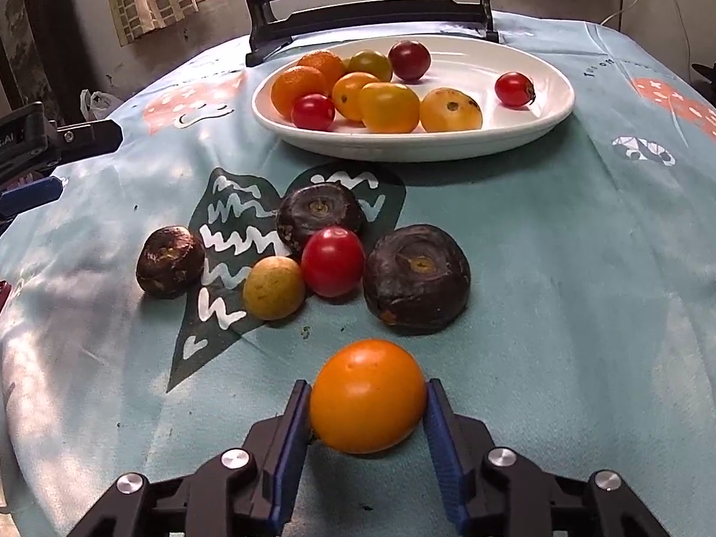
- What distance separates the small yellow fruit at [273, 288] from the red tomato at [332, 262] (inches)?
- 1.0 inches
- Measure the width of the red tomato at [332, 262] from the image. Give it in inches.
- 1.1 inches
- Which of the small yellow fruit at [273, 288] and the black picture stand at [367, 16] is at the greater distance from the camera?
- the black picture stand
